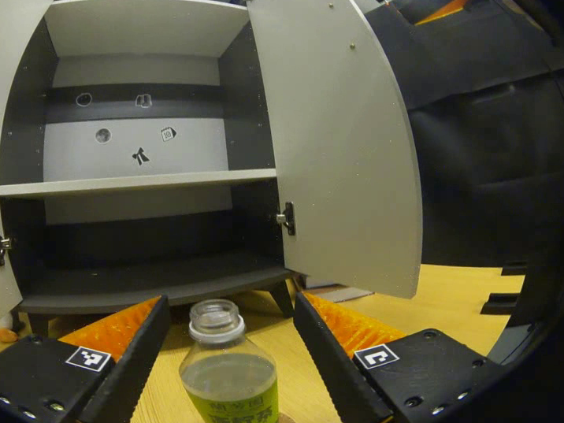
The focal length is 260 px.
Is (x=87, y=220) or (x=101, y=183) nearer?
(x=101, y=183)

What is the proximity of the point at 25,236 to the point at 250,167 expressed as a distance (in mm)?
480

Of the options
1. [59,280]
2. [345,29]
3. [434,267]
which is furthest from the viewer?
[434,267]

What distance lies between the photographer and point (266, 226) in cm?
47.6

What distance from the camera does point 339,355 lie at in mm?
87

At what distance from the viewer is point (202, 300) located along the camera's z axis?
34.4 cm

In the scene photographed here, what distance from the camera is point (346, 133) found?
28.4 centimetres

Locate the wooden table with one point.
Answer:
(441, 288)

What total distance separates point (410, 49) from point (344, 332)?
1.45 metres

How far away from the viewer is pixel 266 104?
1.391 feet

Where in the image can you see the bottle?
(229, 372)

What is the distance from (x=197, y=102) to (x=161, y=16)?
0.29 meters

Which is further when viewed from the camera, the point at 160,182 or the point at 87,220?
the point at 87,220

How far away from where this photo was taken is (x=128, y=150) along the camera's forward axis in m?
0.49

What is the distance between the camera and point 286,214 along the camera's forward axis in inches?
15.87

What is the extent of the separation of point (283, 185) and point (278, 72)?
0.22m

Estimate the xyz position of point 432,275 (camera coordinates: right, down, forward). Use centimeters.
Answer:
(41.4, 20.1, 57.3)

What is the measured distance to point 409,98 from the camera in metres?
1.02

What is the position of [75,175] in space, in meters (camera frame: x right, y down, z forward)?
(-0.460, -0.083, 0.420)
